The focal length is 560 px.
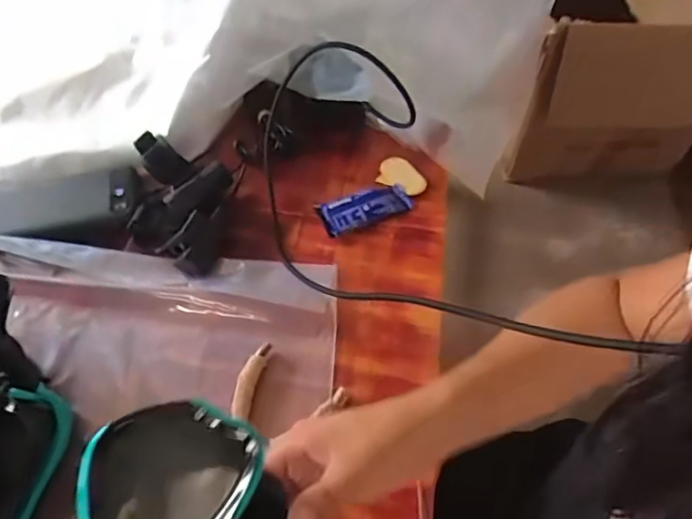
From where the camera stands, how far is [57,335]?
1.710 feet

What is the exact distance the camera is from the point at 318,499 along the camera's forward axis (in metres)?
0.283

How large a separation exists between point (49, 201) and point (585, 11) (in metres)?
1.451

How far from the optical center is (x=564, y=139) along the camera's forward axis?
137.9 centimetres

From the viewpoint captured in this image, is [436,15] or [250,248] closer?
[250,248]

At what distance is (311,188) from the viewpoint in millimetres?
604

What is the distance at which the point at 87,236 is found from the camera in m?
0.552

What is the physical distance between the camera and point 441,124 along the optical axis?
61.1 centimetres

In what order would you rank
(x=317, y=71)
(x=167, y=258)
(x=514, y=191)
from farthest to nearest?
(x=514, y=191) > (x=317, y=71) > (x=167, y=258)

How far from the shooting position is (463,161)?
0.618 meters

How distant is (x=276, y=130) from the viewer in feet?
1.998

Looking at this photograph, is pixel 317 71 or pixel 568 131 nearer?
pixel 317 71

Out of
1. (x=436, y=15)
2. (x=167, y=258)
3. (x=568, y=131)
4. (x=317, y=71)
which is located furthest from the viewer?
(x=568, y=131)

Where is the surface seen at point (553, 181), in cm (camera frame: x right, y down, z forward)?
(55.0, -20.7, 151.0)

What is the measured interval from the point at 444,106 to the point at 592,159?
0.982 metres

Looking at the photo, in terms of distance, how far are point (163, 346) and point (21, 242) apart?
0.176m

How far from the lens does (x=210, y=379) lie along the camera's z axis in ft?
1.620

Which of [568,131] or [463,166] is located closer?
[463,166]

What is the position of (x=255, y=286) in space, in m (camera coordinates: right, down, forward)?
(-0.084, 0.025, 0.517)

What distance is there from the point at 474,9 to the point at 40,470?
2.172ft

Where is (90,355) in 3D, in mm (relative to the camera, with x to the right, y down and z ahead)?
(-233, 88, 505)

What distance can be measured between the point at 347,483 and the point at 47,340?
36.0cm

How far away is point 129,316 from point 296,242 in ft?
0.570
